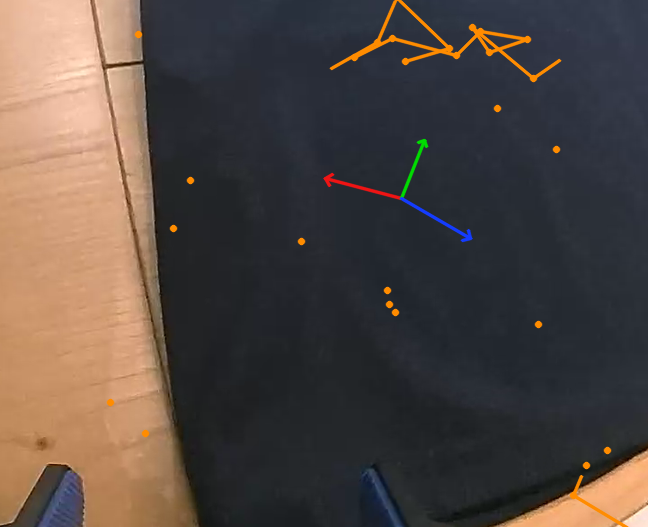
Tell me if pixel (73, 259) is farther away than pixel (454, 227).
No.
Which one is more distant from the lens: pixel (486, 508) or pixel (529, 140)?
Pixel (529, 140).
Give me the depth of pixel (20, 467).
Around 16.6 cm.
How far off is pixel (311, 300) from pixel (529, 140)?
Around 14.5 cm.
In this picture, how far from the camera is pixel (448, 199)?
Around 23.8 cm.
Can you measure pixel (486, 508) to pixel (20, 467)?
Around 18.2 cm.
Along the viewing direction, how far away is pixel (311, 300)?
Around 21.0 cm.
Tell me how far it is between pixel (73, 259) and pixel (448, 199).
Around 15.7 cm.
